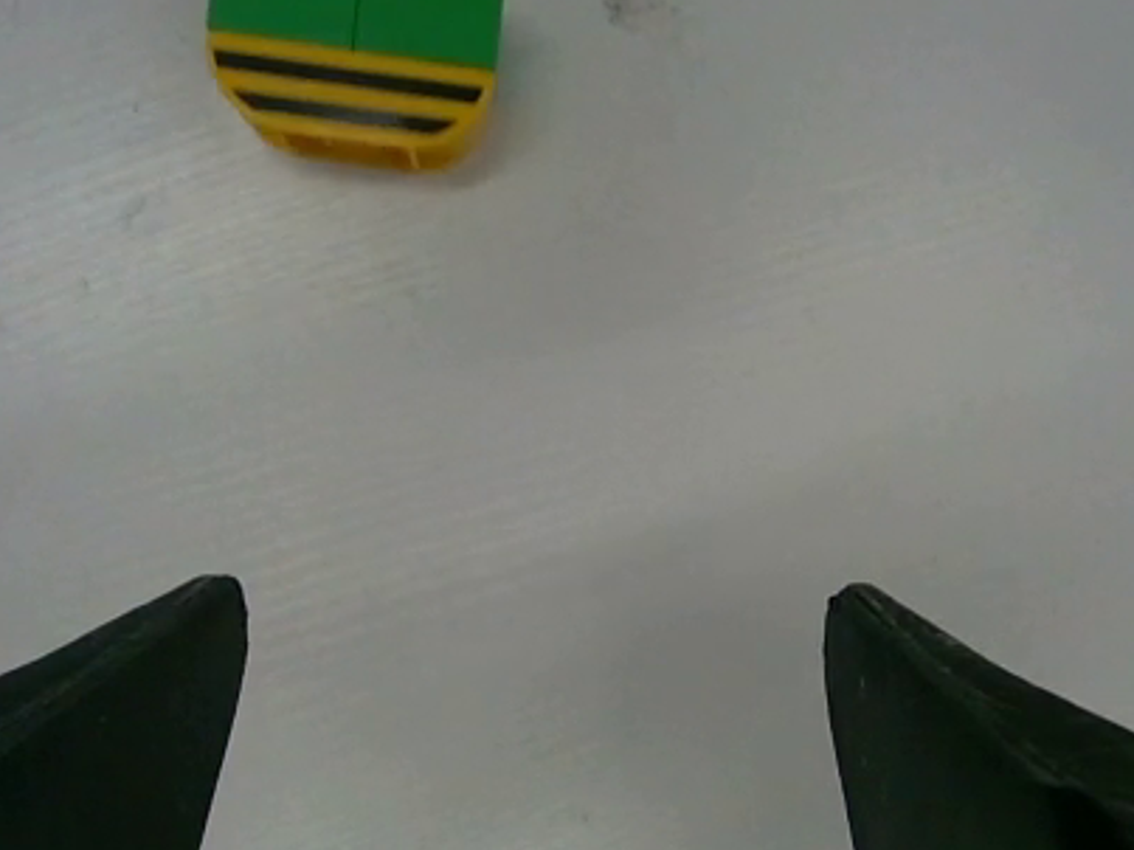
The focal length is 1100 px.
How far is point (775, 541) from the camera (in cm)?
29.0
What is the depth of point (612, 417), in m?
0.283
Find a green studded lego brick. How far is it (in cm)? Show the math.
Position in the image: (417, 12)
Edges: (357, 7), (498, 19)
Size in the image = sqrt((498 - 357)^2 + (19 - 7)^2) = 142 px
Actual size: about 3.1 cm
Depth = focal length * actual size / size in the image = 1100 * 3.1 / 142 = 24.0 cm
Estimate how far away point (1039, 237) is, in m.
0.289
